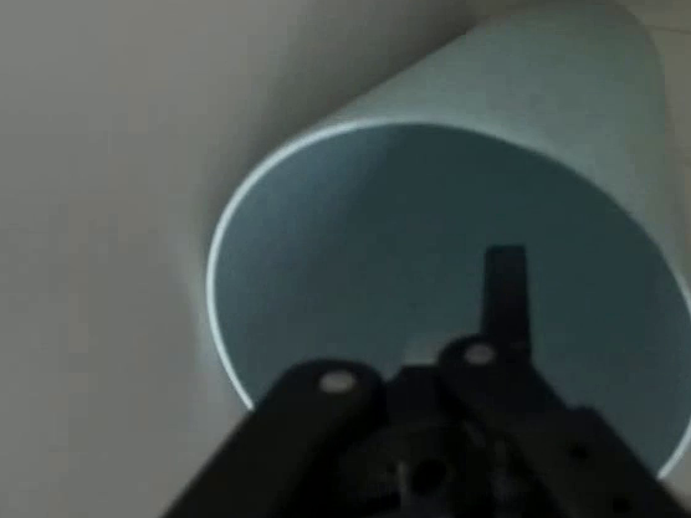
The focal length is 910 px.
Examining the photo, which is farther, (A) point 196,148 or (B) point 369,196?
(B) point 369,196

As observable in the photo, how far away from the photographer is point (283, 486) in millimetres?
101

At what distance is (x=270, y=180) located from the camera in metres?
0.175

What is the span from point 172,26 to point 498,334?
0.070 metres

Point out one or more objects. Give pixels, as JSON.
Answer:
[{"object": "blue cup", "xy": [568, 67]}]

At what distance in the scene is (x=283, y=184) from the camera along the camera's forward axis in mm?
183

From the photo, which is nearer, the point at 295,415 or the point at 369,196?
the point at 295,415

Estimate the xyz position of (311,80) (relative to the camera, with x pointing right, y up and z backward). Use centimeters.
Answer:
(-0.7, 3.7, -18.8)

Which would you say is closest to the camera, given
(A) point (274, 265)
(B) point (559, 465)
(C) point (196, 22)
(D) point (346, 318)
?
(B) point (559, 465)

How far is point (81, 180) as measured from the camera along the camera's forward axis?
0.455 feet

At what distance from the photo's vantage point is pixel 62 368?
14.5 cm

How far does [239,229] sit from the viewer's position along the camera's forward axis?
0.569 feet

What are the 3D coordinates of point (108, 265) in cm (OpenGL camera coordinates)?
(-3.5, -0.1, -14.8)

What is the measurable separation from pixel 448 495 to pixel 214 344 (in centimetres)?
7.0

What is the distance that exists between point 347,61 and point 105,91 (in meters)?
0.072

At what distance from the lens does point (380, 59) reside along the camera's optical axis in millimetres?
212

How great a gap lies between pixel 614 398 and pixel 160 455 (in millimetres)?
89

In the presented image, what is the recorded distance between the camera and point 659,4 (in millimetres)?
298
